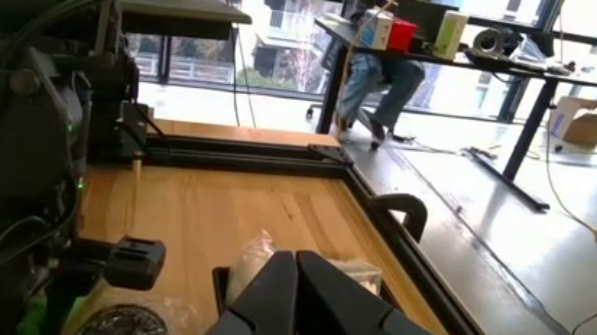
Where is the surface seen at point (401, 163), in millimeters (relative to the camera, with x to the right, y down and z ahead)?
(656, -19, 3124)

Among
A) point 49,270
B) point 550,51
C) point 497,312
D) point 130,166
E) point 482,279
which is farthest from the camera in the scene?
point 550,51

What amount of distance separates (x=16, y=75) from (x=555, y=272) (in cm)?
252.2

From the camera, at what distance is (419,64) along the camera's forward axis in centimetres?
291.4

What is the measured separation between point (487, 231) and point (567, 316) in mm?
635

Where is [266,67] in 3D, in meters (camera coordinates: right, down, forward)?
(-0.251, -0.759, 3.596)

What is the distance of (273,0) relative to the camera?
343.7 cm

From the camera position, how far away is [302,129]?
3.256 meters

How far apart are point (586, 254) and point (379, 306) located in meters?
2.855

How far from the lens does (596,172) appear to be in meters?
3.747

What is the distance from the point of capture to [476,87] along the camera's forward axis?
3.925 metres

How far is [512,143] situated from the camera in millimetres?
3819

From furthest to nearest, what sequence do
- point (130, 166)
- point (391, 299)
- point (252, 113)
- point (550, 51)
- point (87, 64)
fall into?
point (252, 113)
point (550, 51)
point (130, 166)
point (391, 299)
point (87, 64)

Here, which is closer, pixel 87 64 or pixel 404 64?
pixel 87 64

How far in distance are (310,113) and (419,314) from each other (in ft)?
10.106

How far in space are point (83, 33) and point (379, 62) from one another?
8.811 ft

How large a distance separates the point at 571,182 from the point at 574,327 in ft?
5.904

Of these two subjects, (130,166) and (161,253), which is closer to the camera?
(161,253)

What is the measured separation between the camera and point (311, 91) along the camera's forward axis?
12.149 feet

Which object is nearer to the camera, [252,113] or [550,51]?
[550,51]

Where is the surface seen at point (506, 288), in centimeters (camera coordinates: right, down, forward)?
(89.2, 52.4, 208.5)

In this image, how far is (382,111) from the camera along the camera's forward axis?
125.39 inches

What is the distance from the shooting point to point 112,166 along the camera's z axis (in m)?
0.624
